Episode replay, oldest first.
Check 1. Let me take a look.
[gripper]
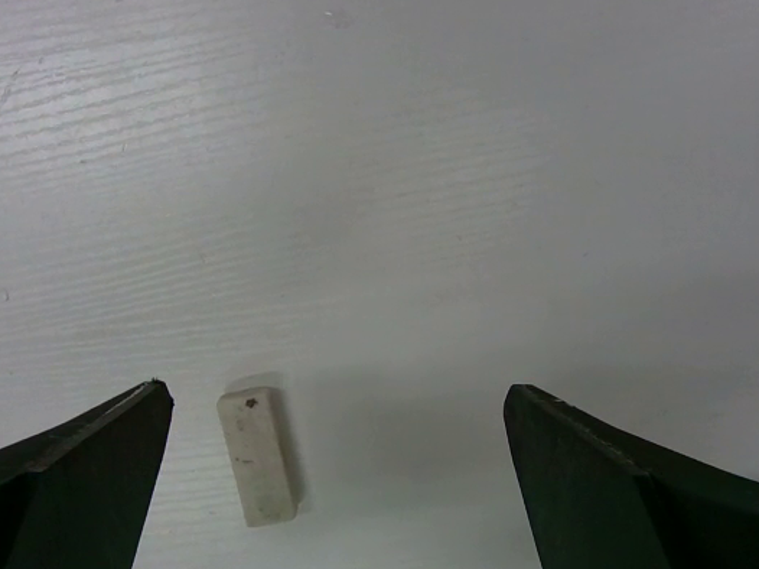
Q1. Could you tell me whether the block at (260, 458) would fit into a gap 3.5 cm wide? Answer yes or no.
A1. Yes

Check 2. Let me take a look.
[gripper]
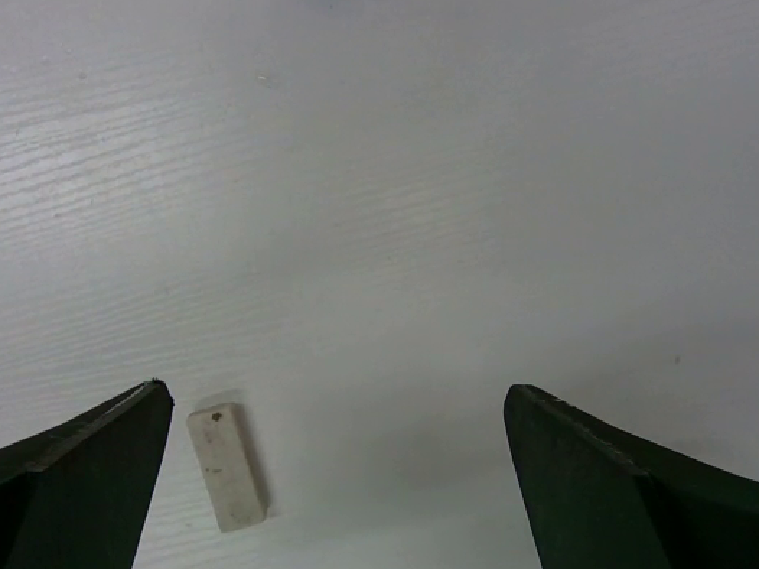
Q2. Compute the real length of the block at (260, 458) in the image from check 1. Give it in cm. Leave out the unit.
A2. 5.5

